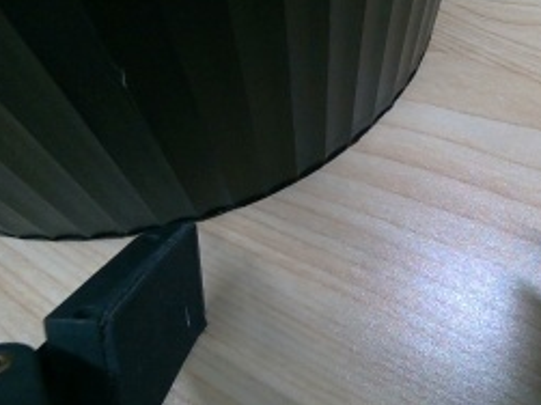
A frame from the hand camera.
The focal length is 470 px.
which farther the spot at (130, 373) or the spot at (516, 399) = spot at (516, 399)
the spot at (91, 141) distance from viewpoint (centimetres) = 8.4
the spot at (406, 147)/the spot at (130, 143) closer to camera = spot at (130, 143)
viewer distance to the spot at (337, 371) (centimetres) = 9.4
the spot at (460, 276) distance to camera (centimetres) = 10.0
